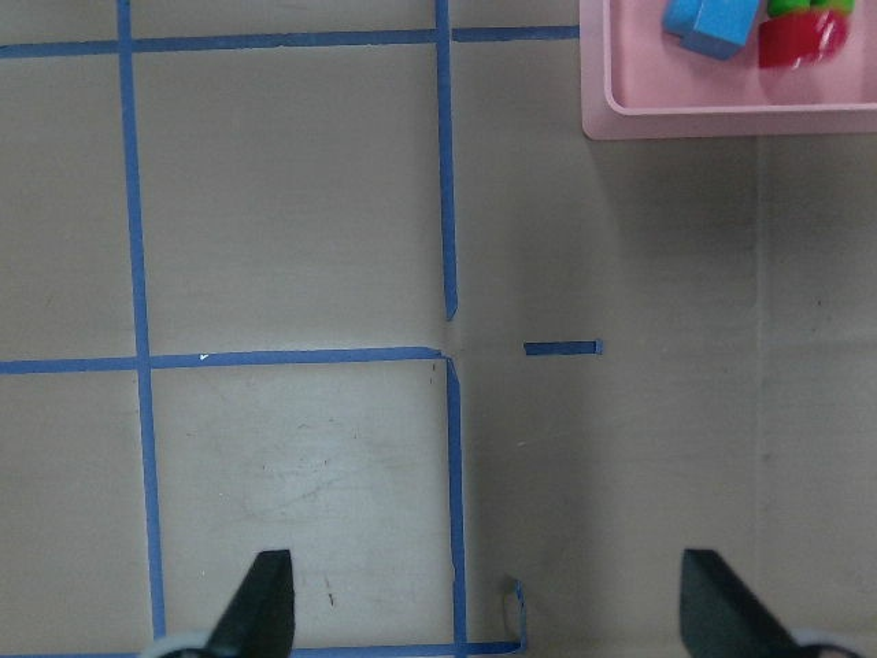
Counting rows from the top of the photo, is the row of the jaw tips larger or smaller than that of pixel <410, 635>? smaller
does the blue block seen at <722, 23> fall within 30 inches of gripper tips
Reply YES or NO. YES
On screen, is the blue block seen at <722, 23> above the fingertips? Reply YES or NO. YES
